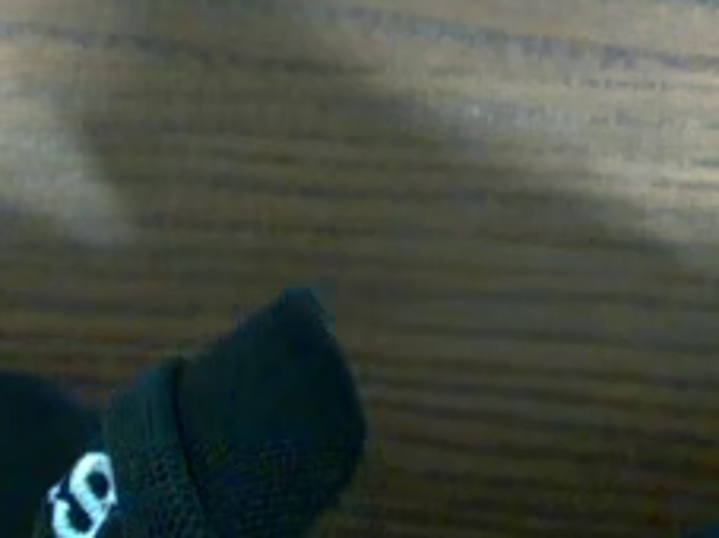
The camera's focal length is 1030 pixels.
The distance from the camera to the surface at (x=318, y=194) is 204 millimetres.
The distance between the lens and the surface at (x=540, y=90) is 207 millimetres.
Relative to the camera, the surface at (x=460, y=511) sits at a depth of 211 millimetres.
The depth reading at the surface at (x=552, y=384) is 211 millimetres.
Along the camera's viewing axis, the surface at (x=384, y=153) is 205 millimetres out.
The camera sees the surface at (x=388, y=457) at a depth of 209 millimetres.
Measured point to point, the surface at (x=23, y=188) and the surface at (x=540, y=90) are 104 millimetres apart.
